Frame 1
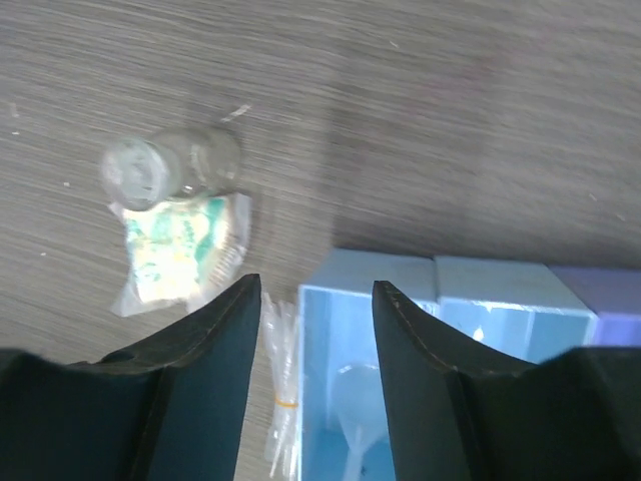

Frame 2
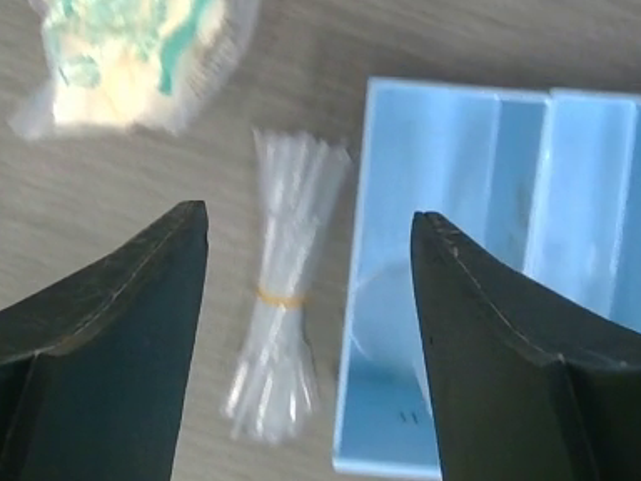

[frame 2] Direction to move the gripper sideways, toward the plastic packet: left.
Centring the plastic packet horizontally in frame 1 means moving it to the right.
